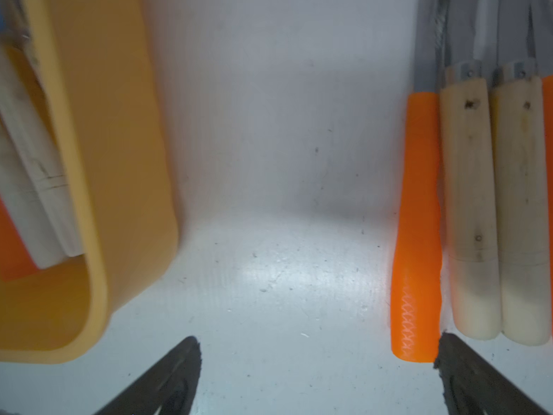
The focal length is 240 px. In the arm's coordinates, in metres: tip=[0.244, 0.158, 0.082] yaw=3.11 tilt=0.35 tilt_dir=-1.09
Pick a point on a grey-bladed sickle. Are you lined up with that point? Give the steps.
Grey-bladed sickle: pixel (547, 24)
Spot straight below the gripper: (318, 277)
Error right in the picture ~ 0.104 m
Error up in the picture ~ 0.127 m
Picture right, in the arm's axes = (cos(yaw), sin(yaw)) = (cos(3.11), sin(3.11)) = (-1.000, 0.032)
Picture up, in the arm's axes = (-sin(yaw), cos(yaw)) = (-0.032, -1.000)
Move = error right * picture right + error up * picture up = 0.104 * (-1.000, 0.032) + 0.127 * (-0.032, -1.000) = (-0.108, -0.124) m
Target = tip + move = (0.244, 0.158) + (-0.108, -0.124) = (0.136, 0.034) m
Length of the move = sqrt((-0.108)**2 + (-0.124)**2) = 0.164 m
Lined up (within 0.02 m)? 0.164 >= 0.02, so no
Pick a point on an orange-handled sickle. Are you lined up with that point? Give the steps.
Orange-handled sickle: pixel (418, 258)
Spot straight below the gripper: (318, 277)
Error right in the picture ~ 0.055 m
Error up in the picture ~ 0.020 m
Picture right, in the arm's axes = (cos(yaw), sin(yaw)) = (cos(3.11), sin(3.11)) = (-1.000, 0.032)
Picture up, in the arm's axes = (-sin(yaw), cos(yaw)) = (-0.032, -1.000)
Move = error right * picture right + error up * picture up = 0.055 * (-1.000, 0.032) + 0.020 * (-0.032, -1.000) = (-0.056, -0.018) m
Target = tip + move = (0.244, 0.158) + (-0.056, -0.018) = (0.188, 0.140) m
Length of the move = sqrt((-0.056)**2 + (-0.018)**2) = 0.059 m
Lined up (within 0.02 m)? 0.059 >= 0.02, so no
